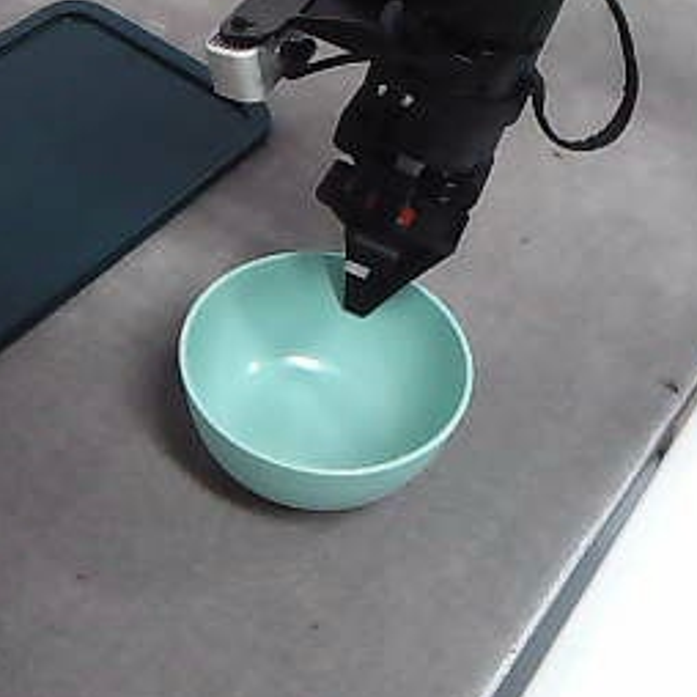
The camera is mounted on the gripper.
<question>Width of the mint-green ribbed bowl please.</question>
<answer>12.0cm</answer>
